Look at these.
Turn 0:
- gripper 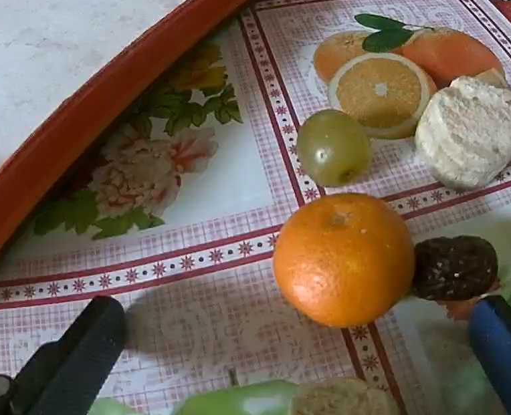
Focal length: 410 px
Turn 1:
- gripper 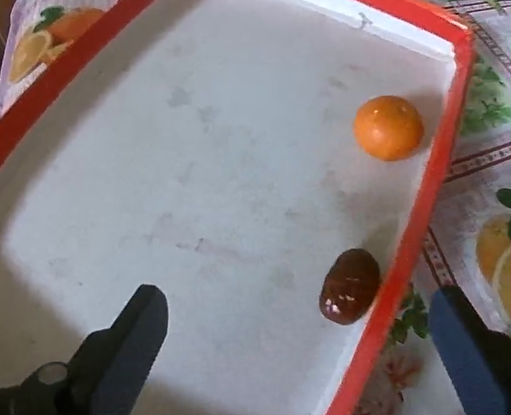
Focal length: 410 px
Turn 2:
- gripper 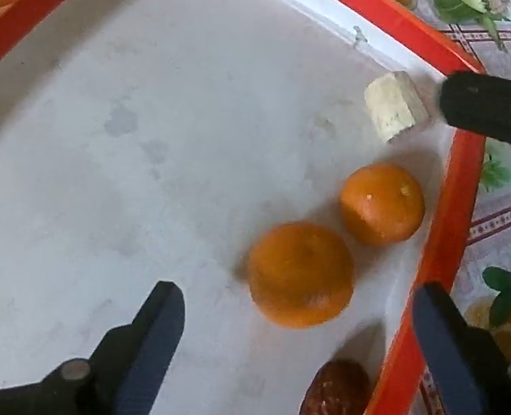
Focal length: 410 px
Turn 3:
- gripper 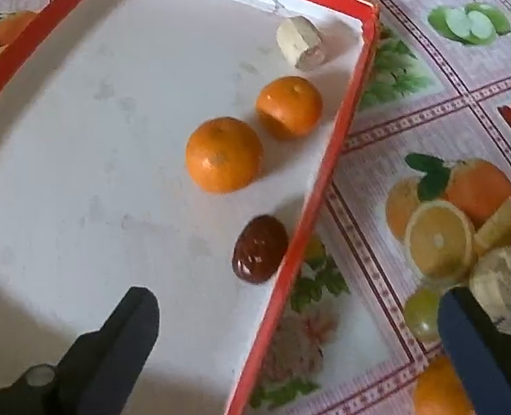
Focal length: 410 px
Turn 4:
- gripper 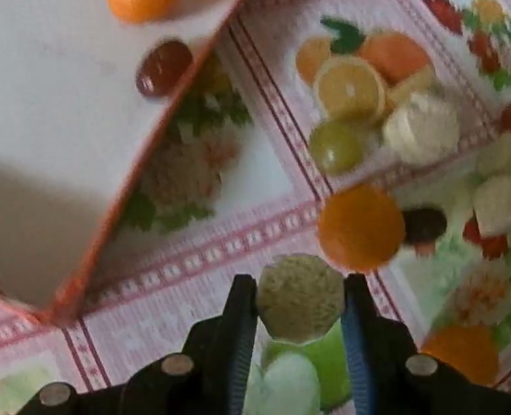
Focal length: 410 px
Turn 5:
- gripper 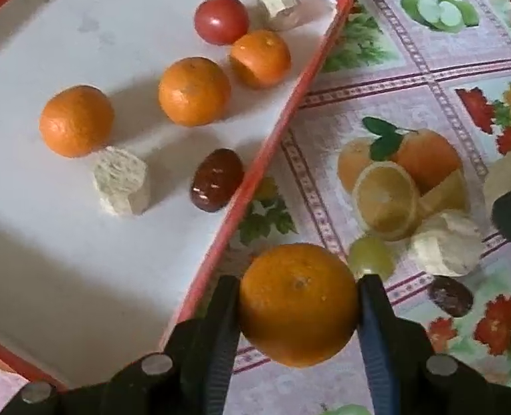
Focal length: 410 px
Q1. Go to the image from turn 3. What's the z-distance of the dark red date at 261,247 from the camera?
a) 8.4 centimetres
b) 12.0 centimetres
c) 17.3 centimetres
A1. c

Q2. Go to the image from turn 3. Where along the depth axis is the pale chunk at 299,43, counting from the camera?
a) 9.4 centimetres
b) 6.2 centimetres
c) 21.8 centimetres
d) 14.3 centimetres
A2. c

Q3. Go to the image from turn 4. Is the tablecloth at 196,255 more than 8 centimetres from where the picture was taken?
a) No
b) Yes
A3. b

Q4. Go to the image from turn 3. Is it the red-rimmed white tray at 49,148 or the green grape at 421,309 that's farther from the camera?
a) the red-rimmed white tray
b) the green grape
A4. a

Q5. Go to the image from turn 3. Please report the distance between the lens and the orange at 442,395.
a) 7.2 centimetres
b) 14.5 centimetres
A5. b

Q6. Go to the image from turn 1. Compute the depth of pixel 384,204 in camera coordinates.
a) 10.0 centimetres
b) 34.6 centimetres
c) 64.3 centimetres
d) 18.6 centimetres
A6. d

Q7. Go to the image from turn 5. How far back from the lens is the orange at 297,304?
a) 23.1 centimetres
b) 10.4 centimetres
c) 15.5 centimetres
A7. b

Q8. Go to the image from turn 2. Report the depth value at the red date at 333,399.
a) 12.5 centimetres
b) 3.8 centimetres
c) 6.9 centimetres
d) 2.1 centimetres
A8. a

